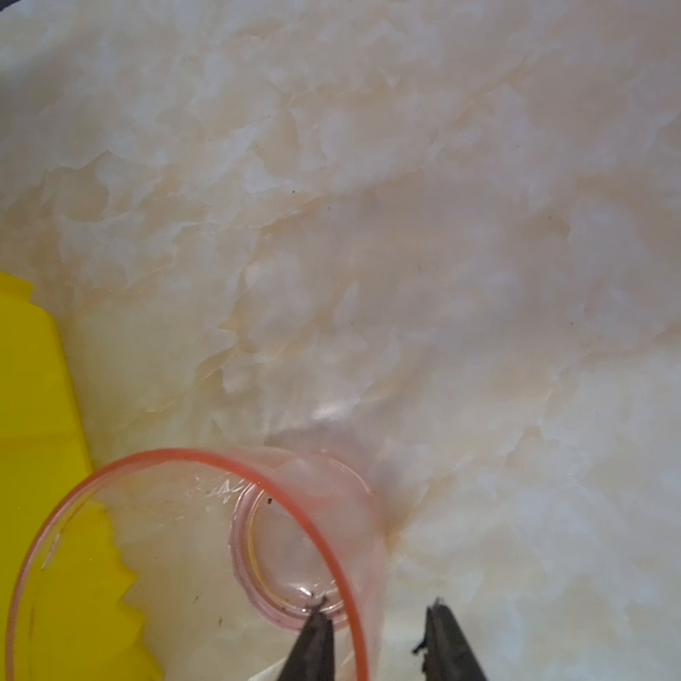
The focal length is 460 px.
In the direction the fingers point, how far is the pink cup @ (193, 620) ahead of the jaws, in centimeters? 6.7 cm forward.
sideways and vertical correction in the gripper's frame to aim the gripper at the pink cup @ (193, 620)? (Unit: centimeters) The sideways and vertical offset from the gripper's axis to the pink cup @ (193, 620) is 7.4 cm to the left and 8.7 cm down.
